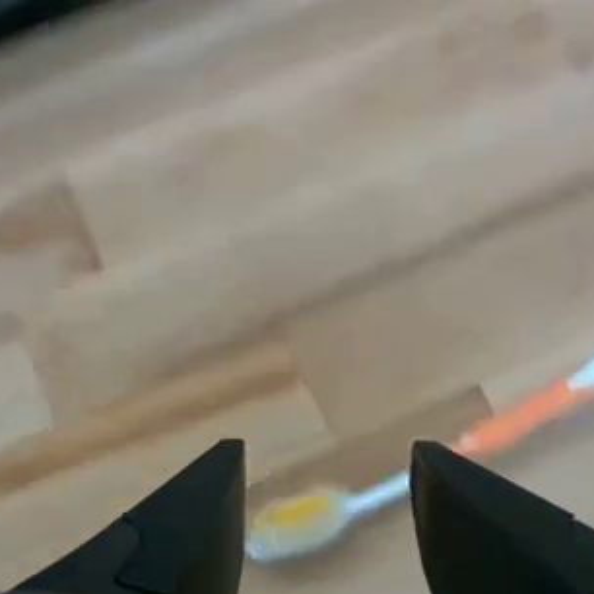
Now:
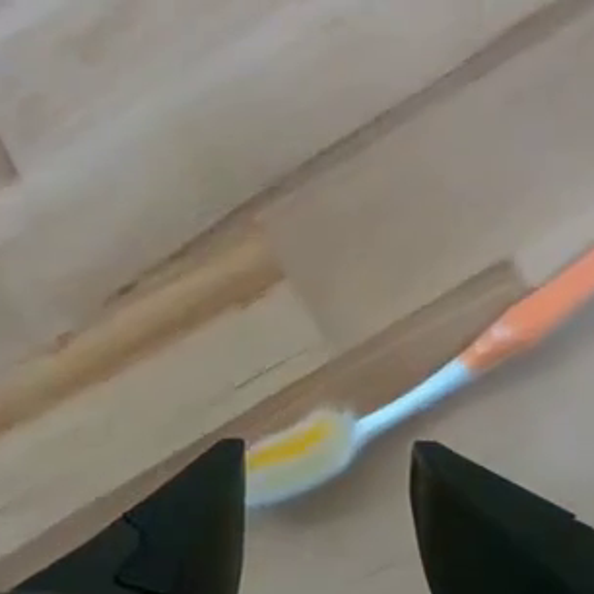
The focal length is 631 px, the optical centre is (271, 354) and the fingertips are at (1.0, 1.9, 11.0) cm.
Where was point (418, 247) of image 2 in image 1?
[411, 367]
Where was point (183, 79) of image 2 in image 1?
[246, 215]
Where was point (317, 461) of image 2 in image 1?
[314, 528]
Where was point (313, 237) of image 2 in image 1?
[329, 348]
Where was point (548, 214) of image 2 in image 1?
[512, 355]
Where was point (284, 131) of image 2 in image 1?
[316, 264]
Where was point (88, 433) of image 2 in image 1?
[124, 483]
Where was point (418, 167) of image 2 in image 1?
[416, 306]
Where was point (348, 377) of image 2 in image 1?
[345, 463]
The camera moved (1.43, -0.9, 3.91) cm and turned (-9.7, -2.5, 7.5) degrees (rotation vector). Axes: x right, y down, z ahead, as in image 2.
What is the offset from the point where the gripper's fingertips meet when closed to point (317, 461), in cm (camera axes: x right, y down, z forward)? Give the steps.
Same point in image 1: (314, 528)
Lens distortion: small
Without the rotation = (314, 528) rotated by (9.7, 2.5, -7.5) degrees = (355, 409)
Shift in y = 409 - 461 = -52 px
Pixels from centre = 409 - 354 = 55 px
Depth = (focal length * move down - pixels from centre * move ahead) / shift = (631 * (-0.9) - 55 * 3.91) / (-52) = (-567.9 - 215.05) / (-52) = -782.95 / (-52) = 15.1 cm
Right of the camera = (x - centre x) * depth / focal length = (317 - 271) * 15.1 / 631 = 1.1 cm
Down from the camera = (y - centre y) * depth / focal length = (461 - 354) * 15.1 / 631 = 2.6 cm
From the fingertips = (right, down, depth) - fingertips = (1.1, 2.6, 15.1) - (1.0, 1.9, 11.0) = (0.1, 0.7, 4.1) cm
Is that point where the fingertips would close? no
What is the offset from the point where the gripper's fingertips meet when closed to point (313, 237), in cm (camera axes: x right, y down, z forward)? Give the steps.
Same point in image 1: (329, 348)
Lens distortion: small
Without the rotation = (329, 348) rotated by (9.7, 2.5, -7.5) degrees = (350, 230)
Shift in x = 350 - 313 = 37 px
Pixels from centre = 350 - 271 = 79 px
Depth = (focal length * move right - pixels from centre * move ahead) / shift = (631 * 1.43 - 79 * 3.91) / 37 = (902.33 - 308.89) / 37 = 593.44 / 37 = 16.0 cm
Right of the camera = (x - centre x) * depth / focal length = (313 - 271) * 16.0 / 631 = 1.1 cm
Down from the camera = (y - centre y) * depth / focal length = (237 - 354) * 16.0 / 631 = -3.0 cm
From the fingertips = (right, down, depth) - fingertips = (1.1, -3.0, 16.0) - (1.0, 1.9, 11.0) = (0.1, -4.9, 5.0) cm
Is that point where the fingertips would close? no
